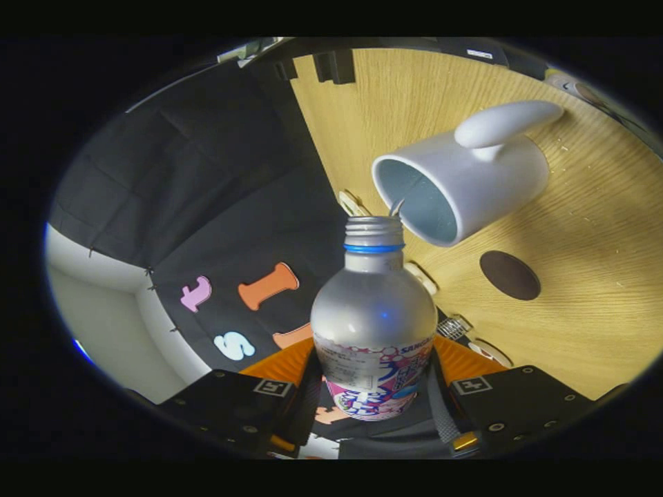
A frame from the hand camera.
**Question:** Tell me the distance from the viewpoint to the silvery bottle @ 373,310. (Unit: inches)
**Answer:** The silvery bottle @ 373,310 has a depth from the camera of 3.3in.

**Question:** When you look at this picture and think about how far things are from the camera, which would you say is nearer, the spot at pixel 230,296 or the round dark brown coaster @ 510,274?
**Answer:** Of the round dark brown coaster @ 510,274 and the spot at pixel 230,296, the one nearer the lens is the round dark brown coaster @ 510,274.

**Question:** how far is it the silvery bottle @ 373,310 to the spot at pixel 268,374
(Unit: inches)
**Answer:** Measured point to point, the silvery bottle @ 373,310 and the spot at pixel 268,374 are 2.4in apart.

